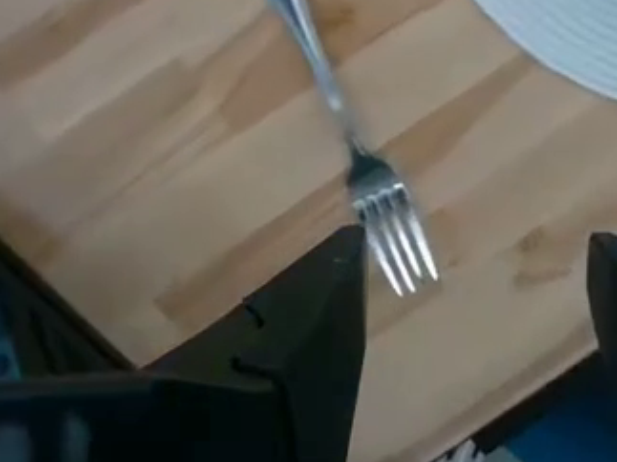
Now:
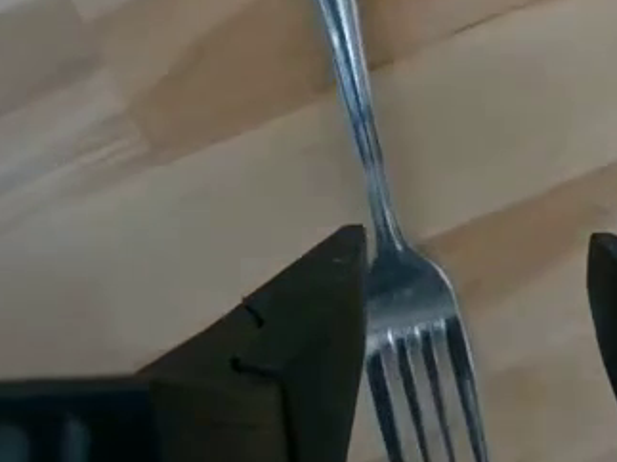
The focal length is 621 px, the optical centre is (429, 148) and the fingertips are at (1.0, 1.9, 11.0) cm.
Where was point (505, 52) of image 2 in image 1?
[398, 45]
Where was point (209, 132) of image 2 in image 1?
[258, 114]
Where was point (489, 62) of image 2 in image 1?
[392, 51]
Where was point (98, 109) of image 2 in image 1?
[202, 112]
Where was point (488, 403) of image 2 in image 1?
[428, 231]
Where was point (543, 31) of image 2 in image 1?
[415, 31]
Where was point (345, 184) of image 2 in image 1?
[331, 128]
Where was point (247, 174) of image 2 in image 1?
[281, 132]
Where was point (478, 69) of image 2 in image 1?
[386, 56]
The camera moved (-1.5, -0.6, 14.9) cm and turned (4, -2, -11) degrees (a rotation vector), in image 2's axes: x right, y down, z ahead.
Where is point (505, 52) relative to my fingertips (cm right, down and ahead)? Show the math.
Same point in image 1: (398, 45)
Lens distortion: small
Corrected for the turn = (398, 45) rotated by (-4, 2, 11) degrees = (436, 87)
Parallax in x = 436 - 505 = -69 px
Pixels from centre = 436 - 429 = 7 px
Depth = (focal length × move right - pixels from centre × move ahead) / parallax = (621 × (-1.5) - 7 × 14.9) / (-69) = (-931.5 - 104.3) / (-69) = -1035.8 / (-69) = 15.0 cm
Right of the camera = (x - centre x) × depth / focal length = (505 - 429) × 15.0 / 621 = 1.8 cm
Down from the camera = (y - centre y) × depth / focal length = (52 - 148) × 15.0 / 621 = -2.3 cm
Offset = (right, down, depth) - fingertips = (1.8, -2.3, 15.0) - (1.0, 1.9, 11.0) = (0.8, -4.2, 4.0) cm
If I closed now, would that point be between the fingertips? no
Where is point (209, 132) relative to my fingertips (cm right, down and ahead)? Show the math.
Same point in image 1: (258, 114)
Lens distortion: small
Corrected for the turn = (258, 114) rotated by (-4, 2, 11) degrees = (287, 128)
Parallax in x = 287 - 209 = 78 px
Pixels from centre = 287 - 429 = -142 px
Depth = (focal length × move right - pixels from centre × move ahead) / parallax = (621 × (-1.5) - (-142) × 14.9) / 78 = (-931.5 - (-2115.8)) / 78 = 1184.3 / 78 = 15.2 cm
Right of the camera = (x - centre x) × depth / focal length = (209 - 429) × 15.2 / 621 = -5.4 cm
Down from the camera = (y - centre y) × depth / focal length = (132 - 148) × 15.2 / 621 = -0.4 cm
Offset = (right, down, depth) - fingertips = (-5.4, -0.4, 15.2) - (1.0, 1.9, 11.0) = (-6.4, -2.3, 4.2) cm
If I closed now, would that point be between the fingertips? no
